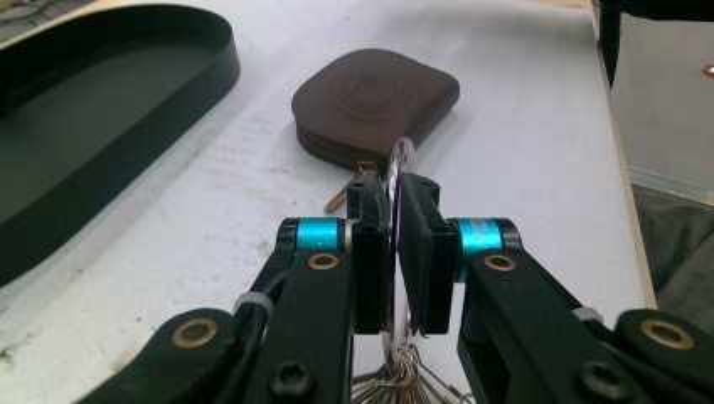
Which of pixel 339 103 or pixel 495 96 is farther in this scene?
pixel 495 96

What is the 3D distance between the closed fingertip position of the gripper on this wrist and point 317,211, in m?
0.10

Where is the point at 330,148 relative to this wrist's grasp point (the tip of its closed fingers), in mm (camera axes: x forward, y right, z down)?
(106, -25, -33)

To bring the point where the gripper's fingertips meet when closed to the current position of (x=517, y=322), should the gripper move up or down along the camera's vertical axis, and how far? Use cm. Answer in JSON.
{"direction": "down", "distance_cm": 1.7}

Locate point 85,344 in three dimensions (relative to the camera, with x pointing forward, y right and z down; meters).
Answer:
(0.156, -0.117, 0.061)

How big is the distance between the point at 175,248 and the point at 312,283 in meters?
0.15

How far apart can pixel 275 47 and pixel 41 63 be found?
0.18 metres

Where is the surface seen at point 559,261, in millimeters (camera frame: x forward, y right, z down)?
(186, 104, 31)

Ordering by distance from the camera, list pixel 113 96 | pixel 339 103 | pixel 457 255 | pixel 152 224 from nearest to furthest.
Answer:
pixel 457 255 → pixel 152 224 → pixel 339 103 → pixel 113 96

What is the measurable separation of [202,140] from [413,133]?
0.14 meters

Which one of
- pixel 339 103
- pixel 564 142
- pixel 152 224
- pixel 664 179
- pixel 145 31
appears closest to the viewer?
pixel 152 224

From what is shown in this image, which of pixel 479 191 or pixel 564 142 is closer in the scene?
pixel 479 191

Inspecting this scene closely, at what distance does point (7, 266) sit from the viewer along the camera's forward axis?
6.73 inches

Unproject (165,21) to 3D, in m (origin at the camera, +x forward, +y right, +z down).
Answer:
(0.330, -0.174, -0.165)

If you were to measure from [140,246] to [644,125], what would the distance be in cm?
153.9

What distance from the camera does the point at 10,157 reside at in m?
0.23

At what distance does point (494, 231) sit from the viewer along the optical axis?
0.08 metres

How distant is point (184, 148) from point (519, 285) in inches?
9.13

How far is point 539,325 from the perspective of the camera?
5.6 centimetres

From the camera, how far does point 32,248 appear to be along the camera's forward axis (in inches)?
6.94

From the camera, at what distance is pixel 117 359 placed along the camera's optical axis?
0.15m

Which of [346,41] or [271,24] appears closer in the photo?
[346,41]

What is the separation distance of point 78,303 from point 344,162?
0.494 ft

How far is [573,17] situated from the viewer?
387 mm

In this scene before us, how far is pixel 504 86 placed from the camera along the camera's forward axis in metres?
0.29

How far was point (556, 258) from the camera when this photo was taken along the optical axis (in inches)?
7.37

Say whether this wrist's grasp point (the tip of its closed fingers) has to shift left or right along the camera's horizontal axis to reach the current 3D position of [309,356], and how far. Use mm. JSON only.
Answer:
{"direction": "left", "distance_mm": 17}
